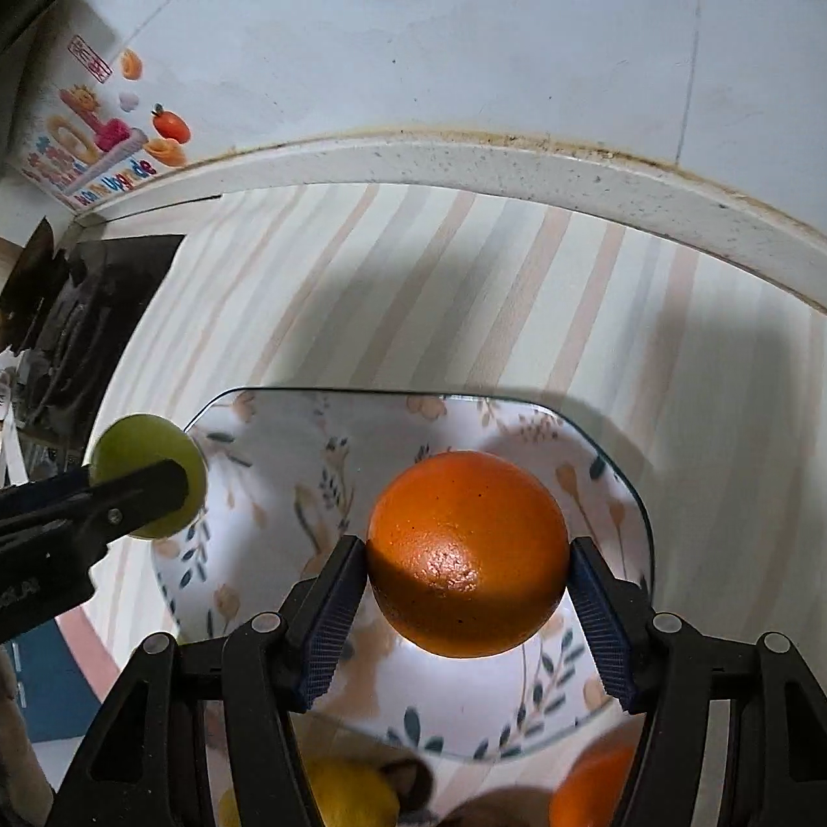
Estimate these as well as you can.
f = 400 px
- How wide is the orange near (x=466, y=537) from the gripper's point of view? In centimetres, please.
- 5.4 centimetres
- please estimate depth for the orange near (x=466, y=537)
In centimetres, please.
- 9.6 centimetres
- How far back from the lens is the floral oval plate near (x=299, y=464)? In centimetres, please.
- 19.7 centimetres
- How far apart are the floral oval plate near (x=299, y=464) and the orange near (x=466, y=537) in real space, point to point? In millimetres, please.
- 134 millimetres
